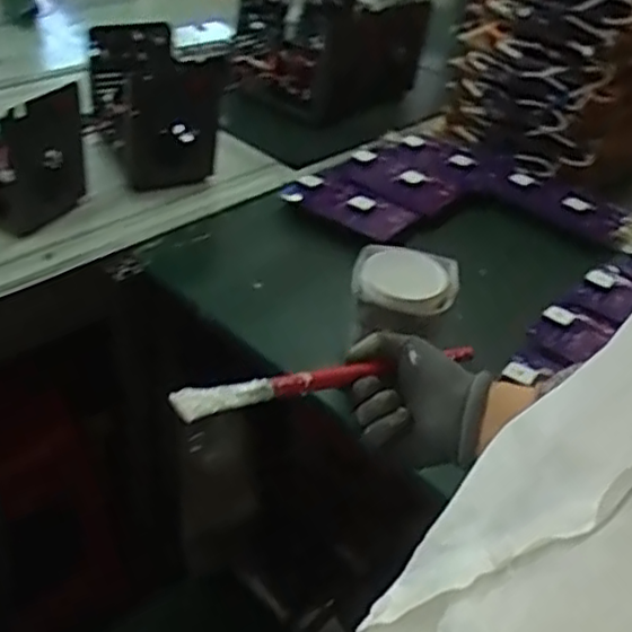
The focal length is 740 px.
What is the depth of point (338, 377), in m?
0.530
